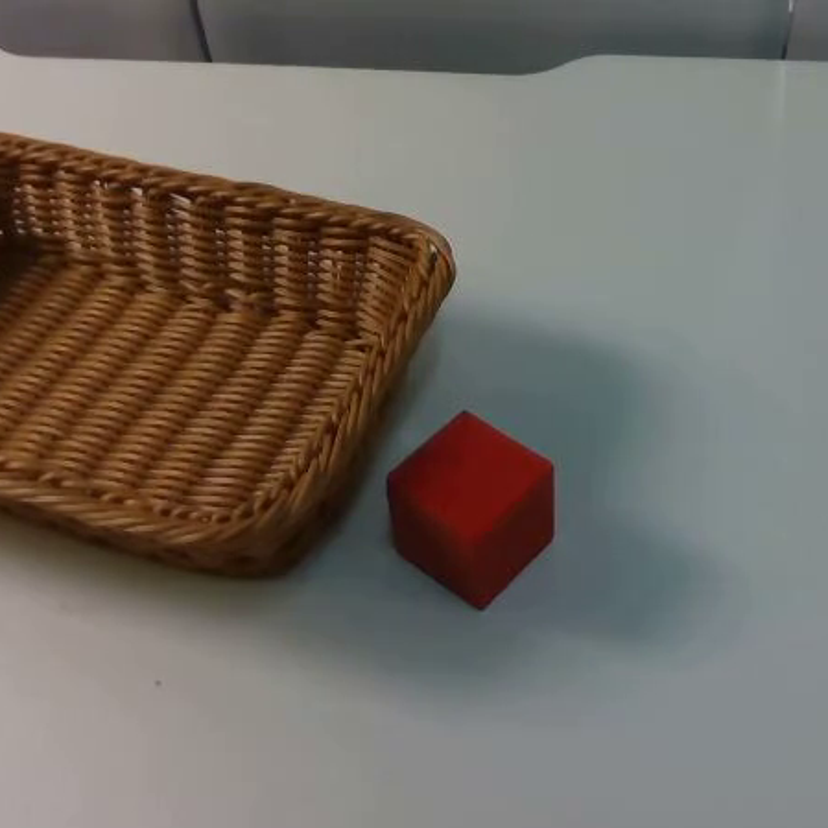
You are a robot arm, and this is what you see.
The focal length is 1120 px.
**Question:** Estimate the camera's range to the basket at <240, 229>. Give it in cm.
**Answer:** 54.4

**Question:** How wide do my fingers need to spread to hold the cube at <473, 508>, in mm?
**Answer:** 69

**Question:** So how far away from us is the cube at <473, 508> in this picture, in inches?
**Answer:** 17.0

